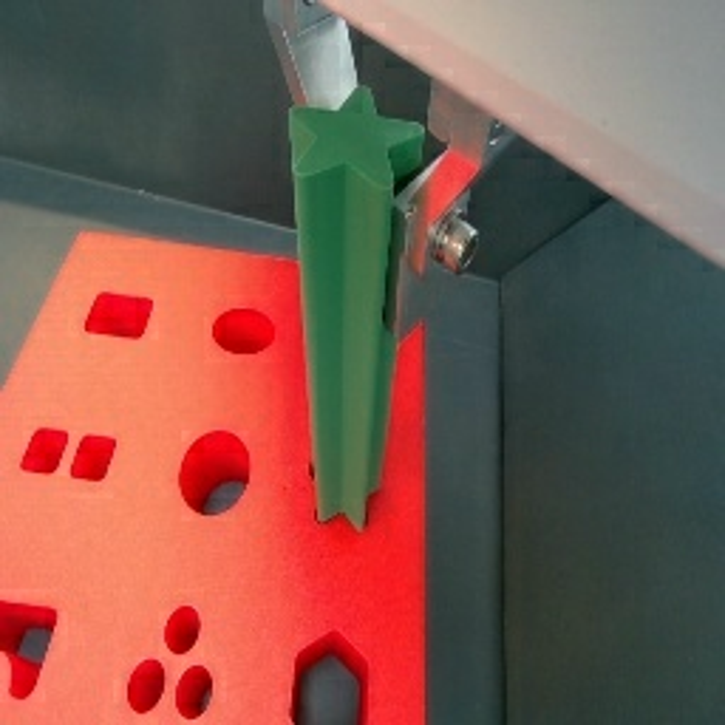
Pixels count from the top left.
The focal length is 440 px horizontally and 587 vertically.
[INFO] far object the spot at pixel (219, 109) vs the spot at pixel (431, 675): The spot at pixel (219, 109)
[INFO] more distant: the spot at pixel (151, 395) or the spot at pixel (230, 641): The spot at pixel (151, 395)
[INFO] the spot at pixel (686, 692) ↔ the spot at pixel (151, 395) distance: 27.1 centimetres
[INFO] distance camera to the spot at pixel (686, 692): 18.1 centimetres
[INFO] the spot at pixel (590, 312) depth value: 28.8 centimetres
